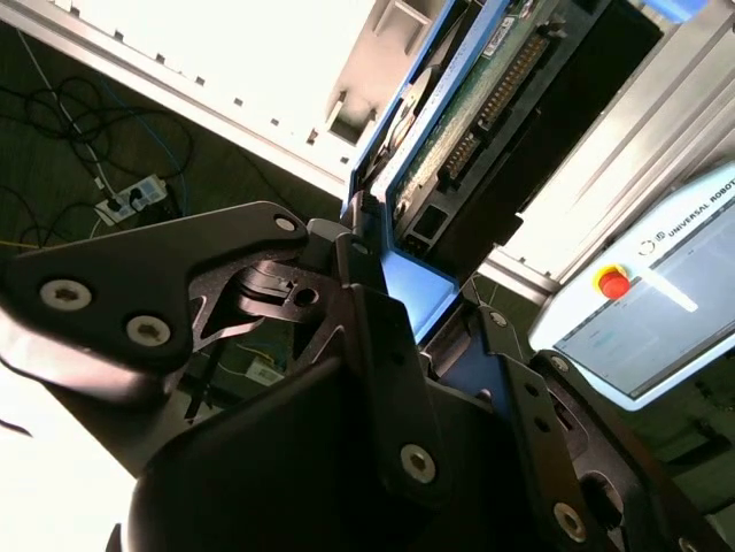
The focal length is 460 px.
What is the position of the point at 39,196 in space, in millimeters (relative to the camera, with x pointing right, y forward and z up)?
(-1012, 1393, 240)

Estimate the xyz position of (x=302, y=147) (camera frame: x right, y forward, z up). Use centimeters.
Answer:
(-6.6, 47.3, 13.1)

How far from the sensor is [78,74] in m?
1.220

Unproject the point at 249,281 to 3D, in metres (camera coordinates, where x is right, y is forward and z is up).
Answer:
(-0.027, 0.105, -0.002)

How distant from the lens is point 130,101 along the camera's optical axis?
1.253 metres

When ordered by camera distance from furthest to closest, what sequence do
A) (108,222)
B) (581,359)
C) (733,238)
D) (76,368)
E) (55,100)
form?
(108,222) → (55,100) → (581,359) → (733,238) → (76,368)

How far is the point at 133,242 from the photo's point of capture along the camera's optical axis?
81 millimetres

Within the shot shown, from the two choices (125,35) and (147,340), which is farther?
(125,35)

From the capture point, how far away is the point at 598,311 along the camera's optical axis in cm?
53.4

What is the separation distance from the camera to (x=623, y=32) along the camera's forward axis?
10.2cm

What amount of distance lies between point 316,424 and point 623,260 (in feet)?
1.690

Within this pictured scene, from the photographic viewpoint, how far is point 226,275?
0.093 m

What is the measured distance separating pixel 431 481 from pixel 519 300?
5.311 feet

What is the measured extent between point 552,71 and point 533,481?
0.299 feet

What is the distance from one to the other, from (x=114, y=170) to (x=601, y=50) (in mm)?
1513

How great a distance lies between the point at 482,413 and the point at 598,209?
484 mm

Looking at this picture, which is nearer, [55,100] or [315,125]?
[315,125]

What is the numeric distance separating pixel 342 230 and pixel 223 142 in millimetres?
1304

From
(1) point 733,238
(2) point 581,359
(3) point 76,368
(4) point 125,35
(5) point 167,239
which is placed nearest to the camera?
(3) point 76,368

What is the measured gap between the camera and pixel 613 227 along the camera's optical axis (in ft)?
1.681

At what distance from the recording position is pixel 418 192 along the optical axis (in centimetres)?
13.6

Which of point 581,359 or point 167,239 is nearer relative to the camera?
point 167,239

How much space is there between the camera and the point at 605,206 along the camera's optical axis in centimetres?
50.1
